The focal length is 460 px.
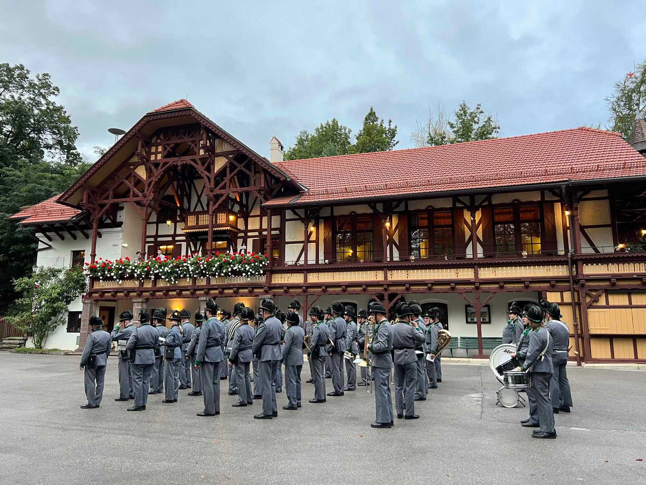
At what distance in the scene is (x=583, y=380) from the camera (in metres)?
12.9

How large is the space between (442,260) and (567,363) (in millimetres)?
6261

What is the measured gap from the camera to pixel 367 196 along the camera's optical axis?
2020 cm

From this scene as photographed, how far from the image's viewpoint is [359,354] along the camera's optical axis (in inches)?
492

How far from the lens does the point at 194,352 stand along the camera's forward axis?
430 inches

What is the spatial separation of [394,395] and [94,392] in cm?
617

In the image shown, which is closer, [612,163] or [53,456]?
[53,456]

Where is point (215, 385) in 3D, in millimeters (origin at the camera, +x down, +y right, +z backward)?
(2727, -2048, -8797)

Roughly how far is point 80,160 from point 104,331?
39599 mm

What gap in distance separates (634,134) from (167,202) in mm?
26369

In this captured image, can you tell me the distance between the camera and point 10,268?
104 feet

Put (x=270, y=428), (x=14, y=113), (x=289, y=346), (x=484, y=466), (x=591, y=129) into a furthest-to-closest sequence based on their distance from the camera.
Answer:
(x=14, y=113) > (x=591, y=129) > (x=289, y=346) > (x=270, y=428) > (x=484, y=466)

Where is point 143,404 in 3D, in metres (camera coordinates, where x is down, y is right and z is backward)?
(3.27, -3.61, -9.30)

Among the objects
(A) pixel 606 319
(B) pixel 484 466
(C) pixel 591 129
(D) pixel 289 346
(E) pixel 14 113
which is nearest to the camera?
(B) pixel 484 466

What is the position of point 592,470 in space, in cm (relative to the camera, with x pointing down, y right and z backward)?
(271, 320, -549)

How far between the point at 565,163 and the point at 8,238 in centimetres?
3321

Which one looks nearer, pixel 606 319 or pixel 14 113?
pixel 606 319

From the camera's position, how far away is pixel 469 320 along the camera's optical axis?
2006 centimetres

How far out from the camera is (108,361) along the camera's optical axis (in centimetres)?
1928

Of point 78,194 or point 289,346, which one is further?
point 78,194

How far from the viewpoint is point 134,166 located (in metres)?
24.2

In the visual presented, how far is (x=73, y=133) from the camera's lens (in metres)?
42.0

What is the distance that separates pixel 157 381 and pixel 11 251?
988 inches
